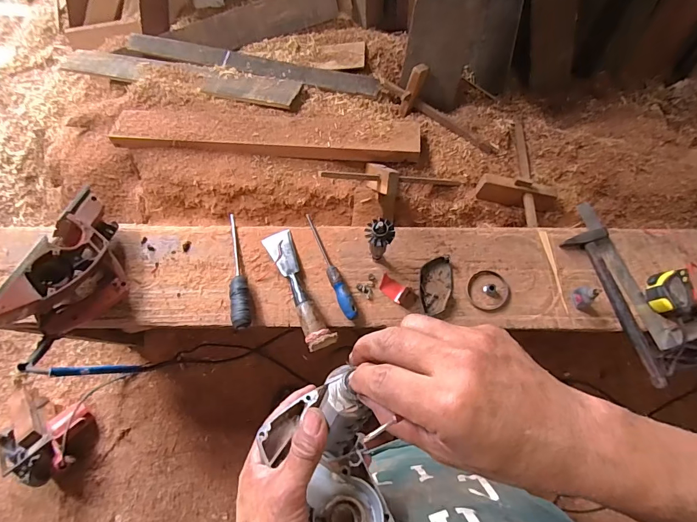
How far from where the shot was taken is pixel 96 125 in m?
1.101

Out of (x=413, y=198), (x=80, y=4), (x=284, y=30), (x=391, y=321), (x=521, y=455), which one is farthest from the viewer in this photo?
(x=80, y=4)

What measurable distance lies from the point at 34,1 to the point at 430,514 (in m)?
2.353

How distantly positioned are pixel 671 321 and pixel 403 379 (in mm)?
722

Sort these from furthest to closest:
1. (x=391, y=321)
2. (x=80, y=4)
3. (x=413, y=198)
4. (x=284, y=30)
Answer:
(x=80, y=4) → (x=284, y=30) → (x=413, y=198) → (x=391, y=321)

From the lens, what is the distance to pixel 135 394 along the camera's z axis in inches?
51.34

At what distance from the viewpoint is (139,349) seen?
1.306 meters

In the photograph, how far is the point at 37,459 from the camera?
112.0 cm

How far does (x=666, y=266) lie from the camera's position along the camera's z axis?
29.28 inches

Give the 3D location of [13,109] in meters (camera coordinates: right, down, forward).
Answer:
(-1.324, -0.597, 1.525)

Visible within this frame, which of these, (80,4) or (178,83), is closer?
(178,83)

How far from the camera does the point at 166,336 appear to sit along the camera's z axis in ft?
4.315

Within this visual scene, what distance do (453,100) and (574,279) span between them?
569 mm

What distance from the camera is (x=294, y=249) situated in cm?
75.2

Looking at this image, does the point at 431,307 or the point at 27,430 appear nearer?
the point at 431,307

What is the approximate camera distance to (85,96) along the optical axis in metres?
1.402

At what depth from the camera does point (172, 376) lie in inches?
51.95

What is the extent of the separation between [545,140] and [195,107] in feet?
2.991

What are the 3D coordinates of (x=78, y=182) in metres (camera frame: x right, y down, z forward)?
(-0.788, -0.230, 1.127)

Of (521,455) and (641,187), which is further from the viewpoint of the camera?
(641,187)

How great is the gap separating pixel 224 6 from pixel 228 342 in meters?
1.085

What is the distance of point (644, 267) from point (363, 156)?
622mm

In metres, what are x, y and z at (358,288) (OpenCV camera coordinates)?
(0.019, 0.051, 0.732)
